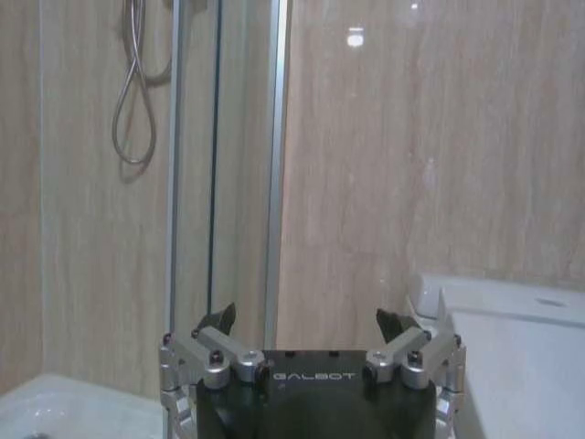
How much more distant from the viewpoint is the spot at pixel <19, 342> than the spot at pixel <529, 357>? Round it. About 47 cm.
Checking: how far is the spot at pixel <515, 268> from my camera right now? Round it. Somewhere near 76 cm.
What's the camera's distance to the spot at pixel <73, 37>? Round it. It's about 93 cm away.
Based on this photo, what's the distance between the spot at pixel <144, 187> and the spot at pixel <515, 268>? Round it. About 105 cm apart.
